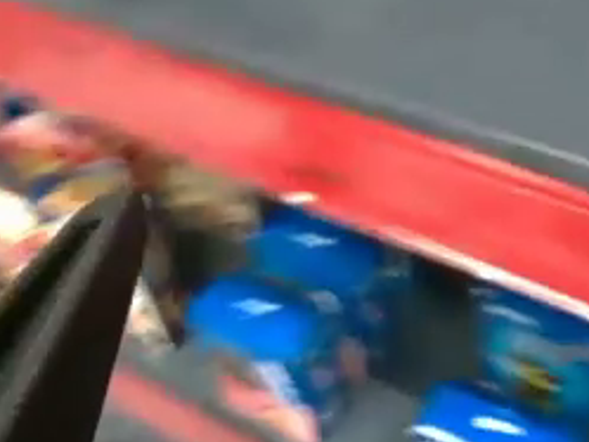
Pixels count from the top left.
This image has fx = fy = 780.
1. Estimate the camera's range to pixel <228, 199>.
0.771 m
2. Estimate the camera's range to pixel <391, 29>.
0.306 m
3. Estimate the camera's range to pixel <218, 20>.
0.331 m
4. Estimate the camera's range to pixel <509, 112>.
0.262 m
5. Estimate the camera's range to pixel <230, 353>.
0.578 m
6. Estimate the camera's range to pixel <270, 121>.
0.302 m
